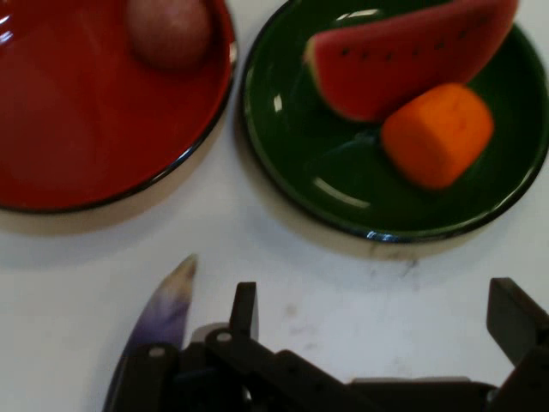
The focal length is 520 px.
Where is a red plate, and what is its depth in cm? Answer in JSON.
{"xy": [98, 124], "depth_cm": 40.2}
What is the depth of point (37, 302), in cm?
35.6
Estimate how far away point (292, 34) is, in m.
0.41
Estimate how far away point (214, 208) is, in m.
0.38
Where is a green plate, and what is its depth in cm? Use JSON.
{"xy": [327, 160], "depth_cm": 39.2}
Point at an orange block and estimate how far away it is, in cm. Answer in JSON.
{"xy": [441, 132], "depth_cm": 33.6}
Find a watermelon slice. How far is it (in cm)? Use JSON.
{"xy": [371, 68], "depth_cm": 35.1}
